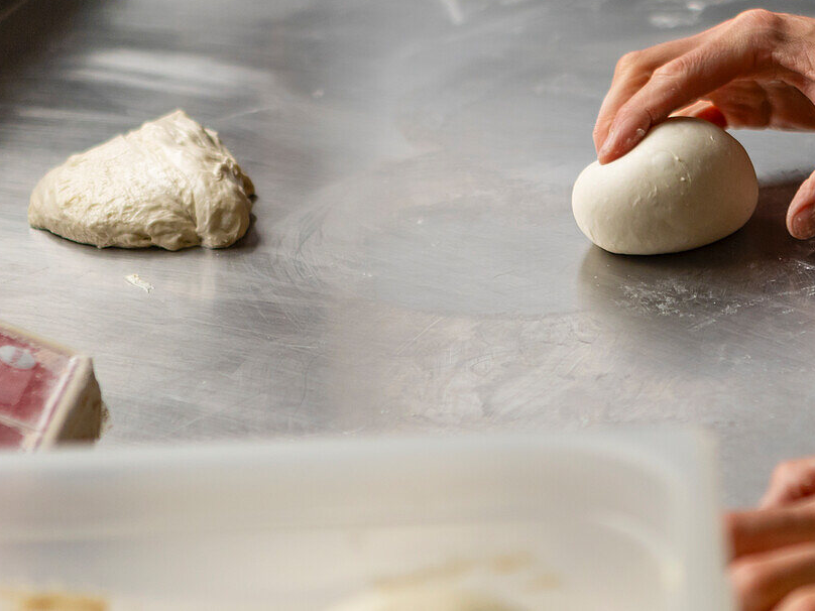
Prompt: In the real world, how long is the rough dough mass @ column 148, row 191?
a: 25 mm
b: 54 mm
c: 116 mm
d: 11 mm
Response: c

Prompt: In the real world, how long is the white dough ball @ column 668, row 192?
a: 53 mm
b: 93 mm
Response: b

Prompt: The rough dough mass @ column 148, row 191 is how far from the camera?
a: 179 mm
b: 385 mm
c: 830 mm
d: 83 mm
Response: c

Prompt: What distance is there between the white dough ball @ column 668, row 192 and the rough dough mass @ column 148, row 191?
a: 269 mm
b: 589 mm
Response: a

